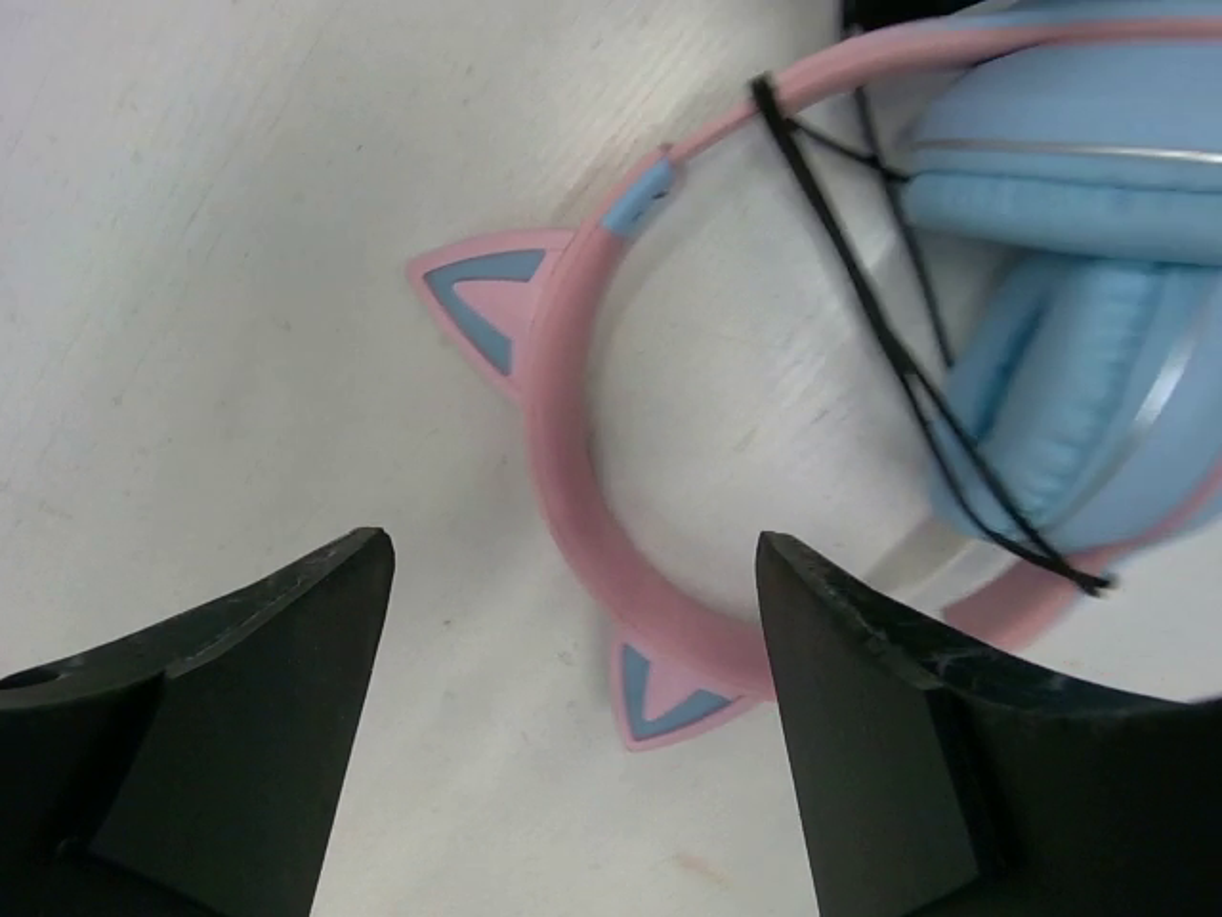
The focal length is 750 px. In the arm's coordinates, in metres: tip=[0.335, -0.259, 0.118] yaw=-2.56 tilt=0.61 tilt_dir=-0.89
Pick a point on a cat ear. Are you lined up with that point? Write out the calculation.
Cat ear: at (669, 705)
Going straight down, the gripper lands at: (606, 432)
Offset right in the picture ≈ 0.022 m
Offset up in the picture ≈ -0.094 m
Picture right, in the arm's axes = (cos(yaw), sin(yaw)) = (cos(-2.56), sin(-2.56)) = (-0.836, -0.549)
Picture up, in the arm's axes = (-sin(yaw), cos(yaw)) = (0.549, -0.836)
Move = offset right * picture right + offset up * picture up = 0.022 * (-0.836, -0.549) + (-0.094) * (0.549, -0.836) = (-0.070, 0.067) m
New position = tip + move = (0.335, -0.259) + (-0.070, 0.067) = (0.265, -0.192) m
Distance to move = sqrt((-0.070)^2 + 0.067^2) = 0.097 m
Lined up (within 0.02 m)? 0.097 >= 0.02, so no
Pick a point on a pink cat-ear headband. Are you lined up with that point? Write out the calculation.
Pink cat-ear headband: at (516, 297)
Going straight down, the gripper lands at: (606, 432)
Offset right in the picture ≈ -0.028 m
Offset up in the picture ≈ 0.043 m
Picture right, in the arm's axes = (cos(yaw), sin(yaw)) = (cos(-2.56), sin(-2.56)) = (-0.836, -0.549)
Picture up, in the arm's axes = (-sin(yaw), cos(yaw)) = (0.549, -0.836)
Move = offset right * picture right + offset up * picture up = -0.028 * (-0.836, -0.549) + 0.043 * (0.549, -0.836) = (0.047, -0.021) m
New position = tip + move = (0.335, -0.259) + (0.047, -0.021) = (0.382, -0.280) m
Distance to move = sqrt(0.047^2 + (-0.021)^2) = 0.051 m
Lined up (within 0.02 m)? 0.051 >= 0.02, so no
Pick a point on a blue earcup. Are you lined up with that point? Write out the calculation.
Blue earcup: at (1083, 390)
Going straight down, the gripper lands at: (606, 432)
Offset right in the picture ≈ 0.106 m
Offset up in the picture ≈ 0.028 m
Picture right, in the arm's axes = (cos(yaw), sin(yaw)) = (cos(-2.56), sin(-2.56)) = (-0.836, -0.549)
Picture up, in the arm's axes = (-sin(yaw), cos(yaw)) = (0.549, -0.836)
Move = offset right * picture right + offset up * picture up = 0.106 * (-0.836, -0.549) + 0.028 * (0.549, -0.836) = (-0.073, -0.082) m
New position = tip + move = (0.335, -0.259) + (-0.073, -0.082) = (0.262, -0.341) m
Distance to move = sqrt((-0.073)^2 + (-0.082)^2) = 0.110 m
Lined up (within 0.02 m)? 0.110 >= 0.02, so no
